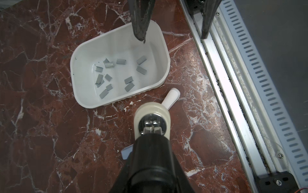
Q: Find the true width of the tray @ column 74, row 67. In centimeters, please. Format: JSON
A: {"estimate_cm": 17.0}
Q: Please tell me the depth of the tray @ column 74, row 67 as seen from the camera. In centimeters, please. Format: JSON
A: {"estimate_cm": 28.5}
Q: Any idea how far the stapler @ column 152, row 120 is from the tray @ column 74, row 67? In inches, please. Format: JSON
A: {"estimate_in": 11.5}
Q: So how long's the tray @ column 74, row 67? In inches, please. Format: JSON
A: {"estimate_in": 9.8}
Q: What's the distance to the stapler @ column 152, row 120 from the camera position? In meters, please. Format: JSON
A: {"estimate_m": 0.100}
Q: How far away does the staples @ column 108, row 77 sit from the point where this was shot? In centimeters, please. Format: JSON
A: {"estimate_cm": 32.6}
